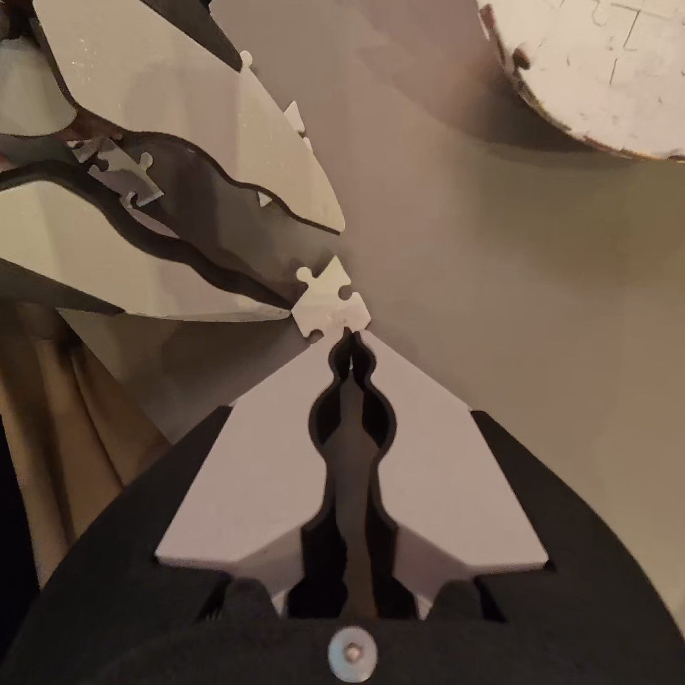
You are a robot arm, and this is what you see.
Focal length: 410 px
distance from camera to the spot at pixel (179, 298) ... 134 mm
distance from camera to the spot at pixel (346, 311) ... 158 mm
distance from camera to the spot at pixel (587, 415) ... 134 mm
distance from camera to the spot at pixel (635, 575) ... 59 mm
